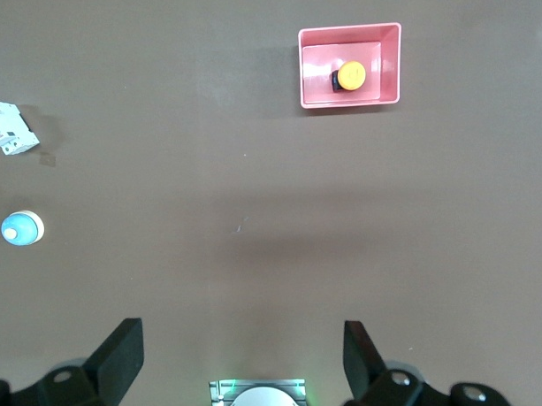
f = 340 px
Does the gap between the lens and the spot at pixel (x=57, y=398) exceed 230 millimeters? no
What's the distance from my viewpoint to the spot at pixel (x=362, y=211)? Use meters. 0.610 meters
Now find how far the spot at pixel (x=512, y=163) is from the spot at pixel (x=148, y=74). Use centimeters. 63.7 centimeters
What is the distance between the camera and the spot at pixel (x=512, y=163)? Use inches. 23.0 inches
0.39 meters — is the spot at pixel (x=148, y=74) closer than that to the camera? no
